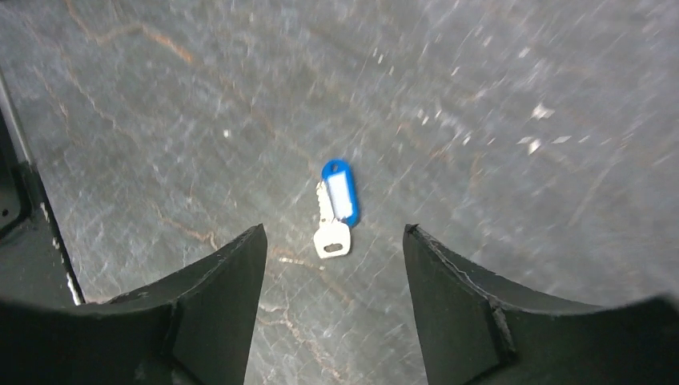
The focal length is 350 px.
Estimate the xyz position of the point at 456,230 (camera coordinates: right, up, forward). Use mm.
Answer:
(76, -24, 222)

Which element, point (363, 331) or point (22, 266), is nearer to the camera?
point (363, 331)

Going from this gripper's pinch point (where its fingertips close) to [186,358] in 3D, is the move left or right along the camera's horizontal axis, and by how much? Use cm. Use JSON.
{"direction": "left", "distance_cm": 3.0}

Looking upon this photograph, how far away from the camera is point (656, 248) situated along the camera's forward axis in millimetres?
199

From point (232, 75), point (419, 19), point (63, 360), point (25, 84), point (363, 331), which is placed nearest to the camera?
point (63, 360)

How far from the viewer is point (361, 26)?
0.271m

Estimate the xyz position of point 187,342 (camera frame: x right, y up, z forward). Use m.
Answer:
(-0.031, -0.031, 0.071)

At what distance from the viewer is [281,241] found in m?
0.243

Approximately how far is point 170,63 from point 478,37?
0.831 ft

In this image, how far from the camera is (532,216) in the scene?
0.707 feet

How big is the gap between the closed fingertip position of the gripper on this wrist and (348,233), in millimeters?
84

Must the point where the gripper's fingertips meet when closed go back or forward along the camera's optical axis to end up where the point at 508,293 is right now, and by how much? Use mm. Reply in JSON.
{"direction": "back", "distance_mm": 73}

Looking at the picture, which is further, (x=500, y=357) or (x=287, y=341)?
(x=287, y=341)

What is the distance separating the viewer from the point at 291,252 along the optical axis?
0.786 feet

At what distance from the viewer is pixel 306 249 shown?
238 mm

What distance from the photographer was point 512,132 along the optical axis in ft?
0.755

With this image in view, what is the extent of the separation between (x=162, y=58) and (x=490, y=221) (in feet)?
0.977

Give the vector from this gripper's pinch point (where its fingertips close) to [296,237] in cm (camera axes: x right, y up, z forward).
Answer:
(-2.7, -1.3, 9.2)

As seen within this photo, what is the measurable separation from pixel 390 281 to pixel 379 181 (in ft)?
0.220

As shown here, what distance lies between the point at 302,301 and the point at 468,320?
0.169m

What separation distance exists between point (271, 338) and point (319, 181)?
0.110 meters

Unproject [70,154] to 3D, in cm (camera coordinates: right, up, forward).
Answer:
(-23.1, 3.4, 29.7)

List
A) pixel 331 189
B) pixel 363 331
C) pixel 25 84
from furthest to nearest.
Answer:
pixel 25 84 → pixel 331 189 → pixel 363 331

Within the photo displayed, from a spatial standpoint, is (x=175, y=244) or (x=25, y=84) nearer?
(x=175, y=244)

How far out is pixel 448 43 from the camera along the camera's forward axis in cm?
25.4

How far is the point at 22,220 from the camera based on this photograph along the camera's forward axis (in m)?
0.288

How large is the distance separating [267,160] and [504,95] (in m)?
0.174
